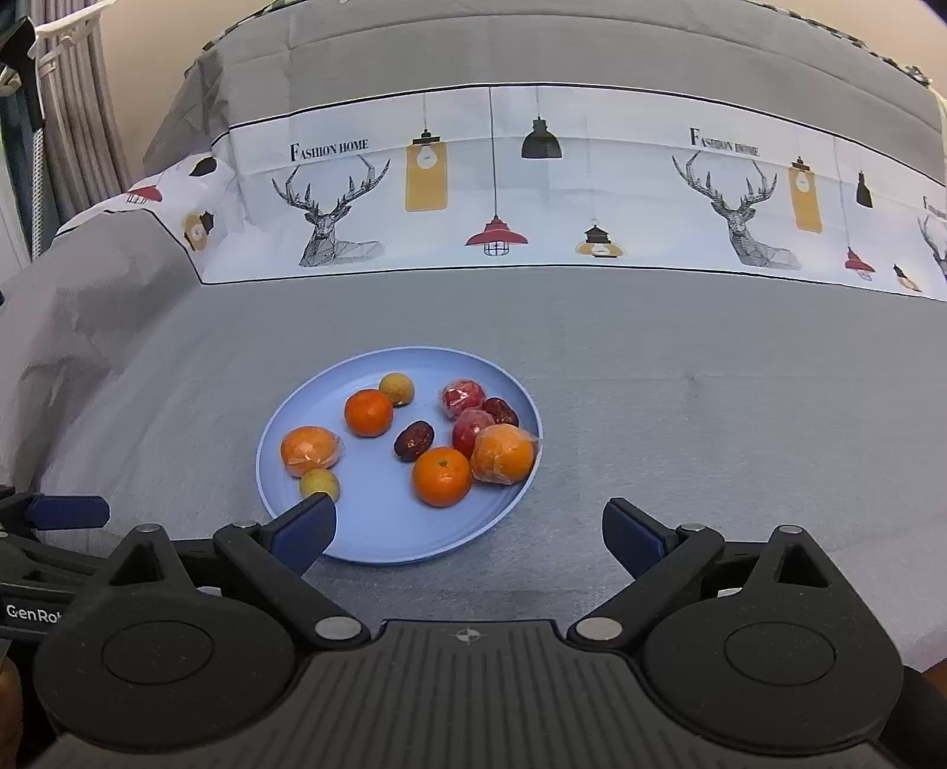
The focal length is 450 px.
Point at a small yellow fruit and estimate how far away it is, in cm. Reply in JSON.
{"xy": [317, 481], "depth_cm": 27.4}
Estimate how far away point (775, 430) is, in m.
0.30
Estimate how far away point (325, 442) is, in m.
0.29
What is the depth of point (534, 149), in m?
0.56
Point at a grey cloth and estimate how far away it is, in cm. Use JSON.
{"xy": [317, 52], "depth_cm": 52.3}
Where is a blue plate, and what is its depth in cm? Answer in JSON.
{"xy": [386, 524], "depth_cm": 27.2}
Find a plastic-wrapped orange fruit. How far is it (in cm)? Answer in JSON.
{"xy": [504, 449], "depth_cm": 26.4}
